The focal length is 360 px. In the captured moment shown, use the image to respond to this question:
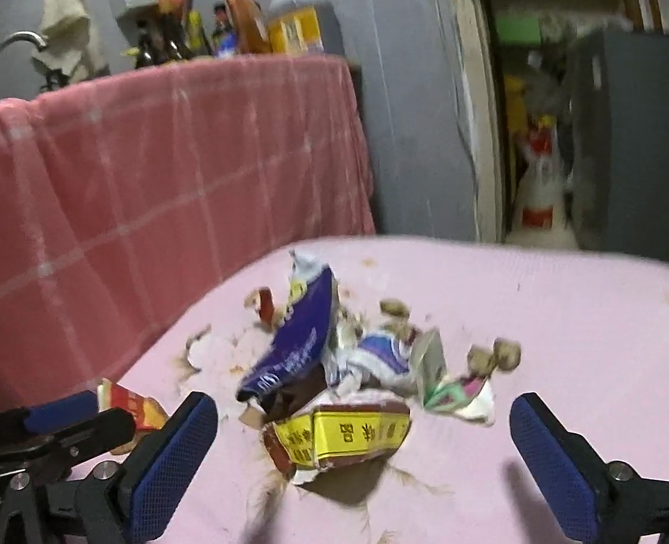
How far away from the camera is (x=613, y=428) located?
0.120 meters

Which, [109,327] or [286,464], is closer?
[286,464]

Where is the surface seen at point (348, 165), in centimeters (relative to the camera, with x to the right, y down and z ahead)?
(2.3, -18.8, 60.7)

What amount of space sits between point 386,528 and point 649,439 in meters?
0.133

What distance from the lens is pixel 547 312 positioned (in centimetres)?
21.6

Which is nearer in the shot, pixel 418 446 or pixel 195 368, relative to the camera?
pixel 418 446

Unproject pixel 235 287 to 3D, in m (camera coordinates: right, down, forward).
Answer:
(-0.099, 0.014, 0.346)

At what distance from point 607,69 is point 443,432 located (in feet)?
3.418

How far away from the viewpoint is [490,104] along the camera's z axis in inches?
23.05

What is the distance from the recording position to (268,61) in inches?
16.04

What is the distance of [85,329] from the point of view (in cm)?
24.3

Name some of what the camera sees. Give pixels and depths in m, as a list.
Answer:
- pink cloth [619, 369]: 0.149 m

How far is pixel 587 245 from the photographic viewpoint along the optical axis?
3.471 ft

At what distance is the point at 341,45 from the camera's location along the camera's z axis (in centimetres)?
62.2

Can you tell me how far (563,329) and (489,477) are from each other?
12.4 centimetres

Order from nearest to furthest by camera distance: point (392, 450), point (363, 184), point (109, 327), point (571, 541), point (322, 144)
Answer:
1. point (571, 541)
2. point (392, 450)
3. point (109, 327)
4. point (322, 144)
5. point (363, 184)

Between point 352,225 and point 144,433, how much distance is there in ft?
1.687

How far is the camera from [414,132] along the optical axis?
0.665 metres
